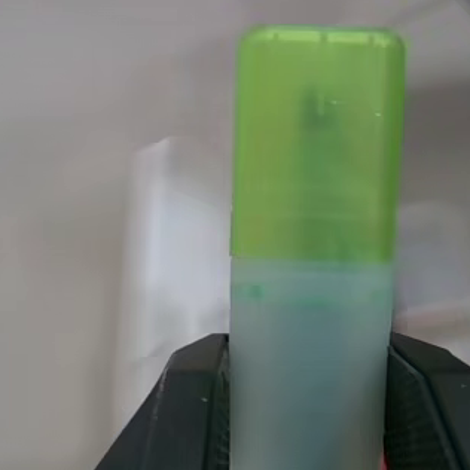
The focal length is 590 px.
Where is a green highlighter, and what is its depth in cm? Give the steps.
Pixel: (319, 109)
Opposite edges: (229, 344), (386, 351)
Size in the image = √((386 - 229)² + (351 - 344)²) = 157 px
True size ≈ 2.4 cm
Depth = focal length · true size / size in the image = 590 · 2.4 / 157 = 9.0 cm
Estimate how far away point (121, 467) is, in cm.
6.6
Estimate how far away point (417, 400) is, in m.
0.077
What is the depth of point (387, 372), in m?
0.091
